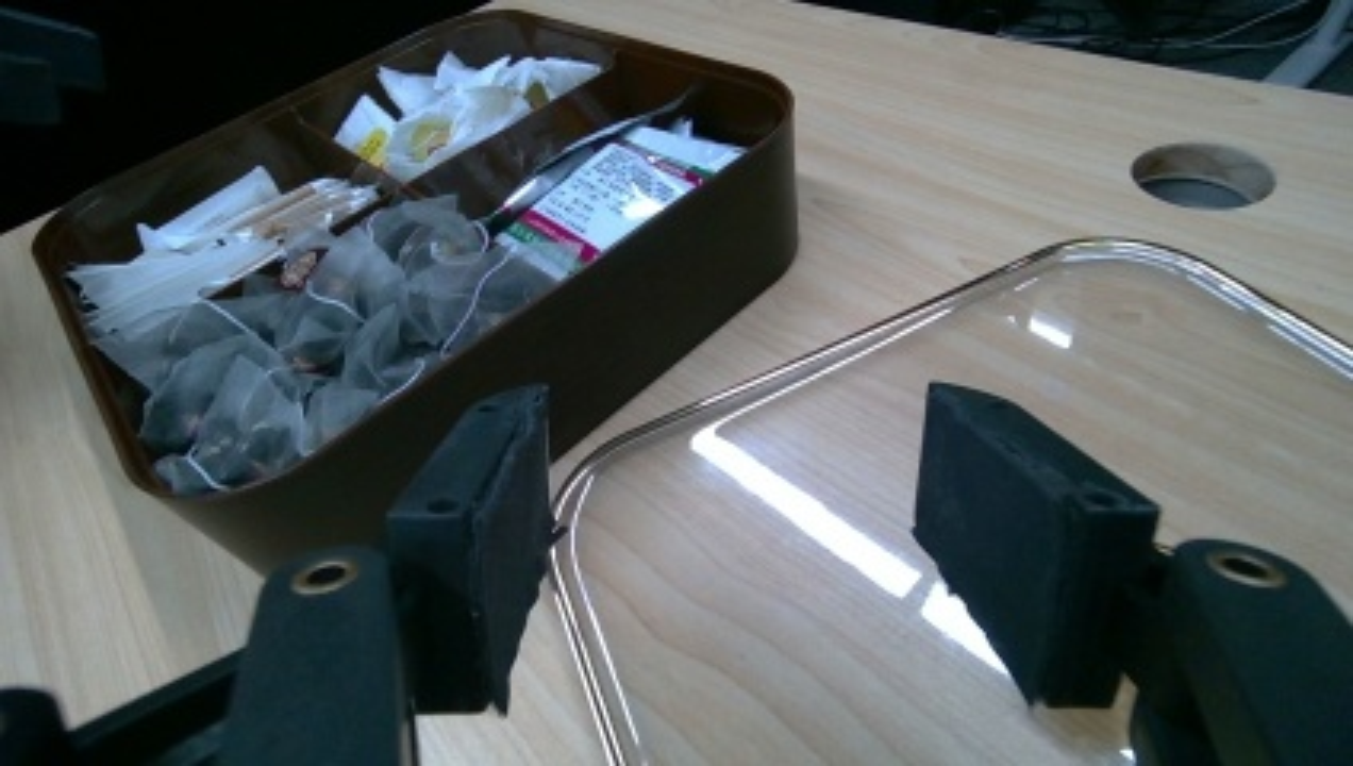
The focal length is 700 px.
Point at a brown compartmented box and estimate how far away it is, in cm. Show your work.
Location: (627, 314)
Endpoints: (106, 421), (789, 103)
Size in pixels = √((789 − 106)² + (421 − 103)²) = 753 px
Actual size ≈ 25.0 cm
Depth = focal length × actual size / size in pixels = 700 × 25.0 / 753 = 23.2 cm
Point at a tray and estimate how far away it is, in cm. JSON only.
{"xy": [783, 646], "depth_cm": 18.7}
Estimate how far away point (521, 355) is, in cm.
20.8
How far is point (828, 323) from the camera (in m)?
0.267
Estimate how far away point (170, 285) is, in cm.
26.6
